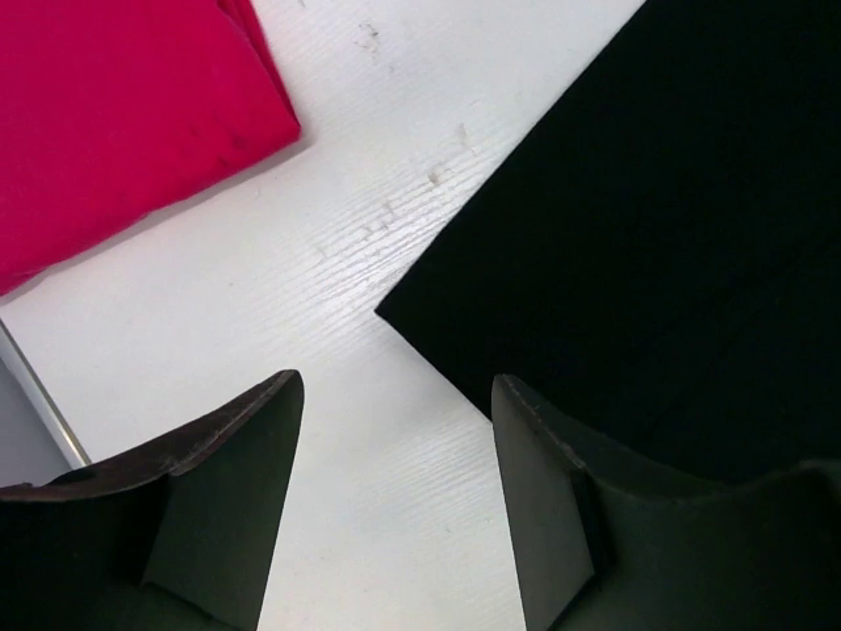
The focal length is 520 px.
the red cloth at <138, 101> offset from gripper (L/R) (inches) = 5.5 to the left
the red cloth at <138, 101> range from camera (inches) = 10.4
